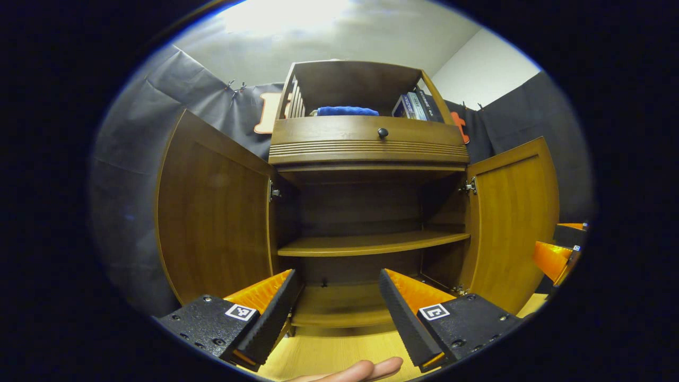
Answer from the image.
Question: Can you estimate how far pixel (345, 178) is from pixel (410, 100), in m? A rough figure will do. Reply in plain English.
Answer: Straight-line distance, pixel (410, 100) to pixel (345, 178): 0.48 meters.

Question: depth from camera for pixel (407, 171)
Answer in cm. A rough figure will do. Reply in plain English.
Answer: The camera is separated from pixel (407, 171) by 42 centimeters.

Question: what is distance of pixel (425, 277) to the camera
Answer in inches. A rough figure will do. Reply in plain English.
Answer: Along the camera's viewing axis, pixel (425, 277) is 23 inches out.

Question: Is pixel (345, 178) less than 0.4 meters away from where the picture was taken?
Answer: Nope.

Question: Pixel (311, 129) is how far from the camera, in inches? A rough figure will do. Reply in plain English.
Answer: From the lens, pixel (311, 129) is about 15 inches away.

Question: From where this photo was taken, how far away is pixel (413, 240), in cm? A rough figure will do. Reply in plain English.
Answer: Seen from the camera, pixel (413, 240) lies at a depth of 41 centimeters.

